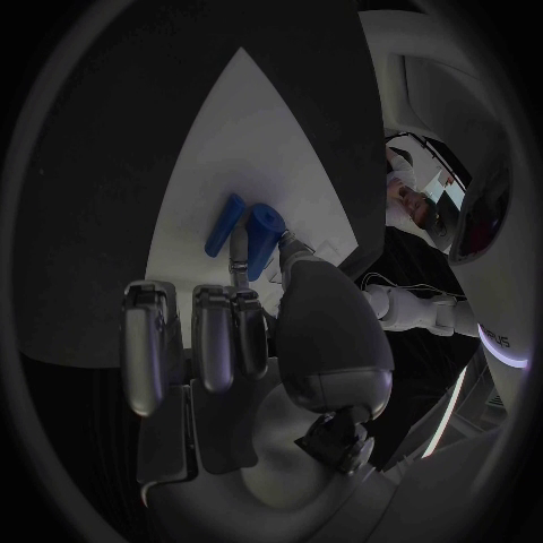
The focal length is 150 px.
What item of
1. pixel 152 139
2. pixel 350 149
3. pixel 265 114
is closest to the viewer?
pixel 152 139

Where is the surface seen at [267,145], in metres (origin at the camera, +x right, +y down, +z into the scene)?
(0.000, -0.078, 0.102)

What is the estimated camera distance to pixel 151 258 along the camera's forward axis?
4.61 inches

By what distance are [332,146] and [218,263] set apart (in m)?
0.157

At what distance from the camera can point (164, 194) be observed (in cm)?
9.0

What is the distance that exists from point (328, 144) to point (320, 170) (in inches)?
0.95

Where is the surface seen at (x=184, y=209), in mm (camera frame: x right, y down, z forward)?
(-65, -39, 106)

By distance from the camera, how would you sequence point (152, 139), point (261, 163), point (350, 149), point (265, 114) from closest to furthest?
1. point (152, 139)
2. point (265, 114)
3. point (261, 163)
4. point (350, 149)

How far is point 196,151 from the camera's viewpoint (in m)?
0.083

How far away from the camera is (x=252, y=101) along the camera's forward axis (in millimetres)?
76

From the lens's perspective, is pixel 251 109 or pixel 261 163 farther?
pixel 261 163

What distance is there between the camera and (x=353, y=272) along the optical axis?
514 mm

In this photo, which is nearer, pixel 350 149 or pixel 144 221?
pixel 144 221

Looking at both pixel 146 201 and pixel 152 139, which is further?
pixel 146 201

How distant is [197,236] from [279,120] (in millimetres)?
105

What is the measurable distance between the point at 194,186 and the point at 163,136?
1.45 inches

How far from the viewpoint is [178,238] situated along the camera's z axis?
119 mm

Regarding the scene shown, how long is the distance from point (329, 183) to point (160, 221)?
0.177 metres

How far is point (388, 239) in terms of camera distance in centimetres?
114.1

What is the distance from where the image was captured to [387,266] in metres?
1.130

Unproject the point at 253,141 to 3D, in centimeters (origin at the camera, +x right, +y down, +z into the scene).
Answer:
(-1.0, -7.6, 9.7)

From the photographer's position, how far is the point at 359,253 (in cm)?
40.3

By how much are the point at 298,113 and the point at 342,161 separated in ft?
0.262
